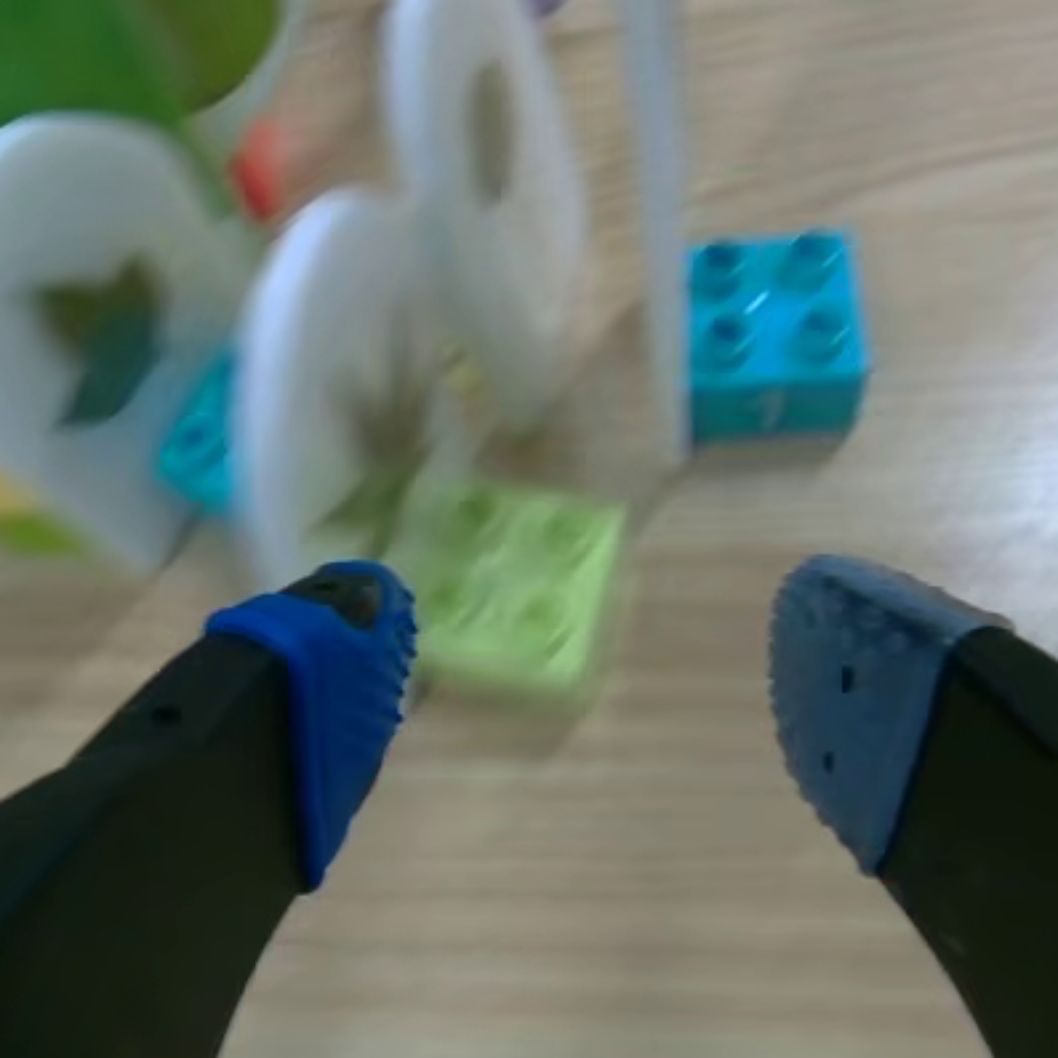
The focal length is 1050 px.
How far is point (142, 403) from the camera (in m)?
0.186
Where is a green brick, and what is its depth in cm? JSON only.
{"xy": [502, 592], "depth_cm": 17.2}
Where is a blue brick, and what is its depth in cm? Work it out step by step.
Position in the image: (782, 334)
Edges: (766, 239), (781, 436)
Size in the image = √((781 − 766)² + (436 − 239)²) = 198 px
True size ≈ 3.6 cm
Distance from the camera = focal length × true size / size in the image = 1050 × 3.6 / 198 = 19.1 cm
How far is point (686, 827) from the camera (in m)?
0.173
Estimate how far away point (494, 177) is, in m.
0.170
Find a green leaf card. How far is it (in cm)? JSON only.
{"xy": [51, 41], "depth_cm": 15.3}
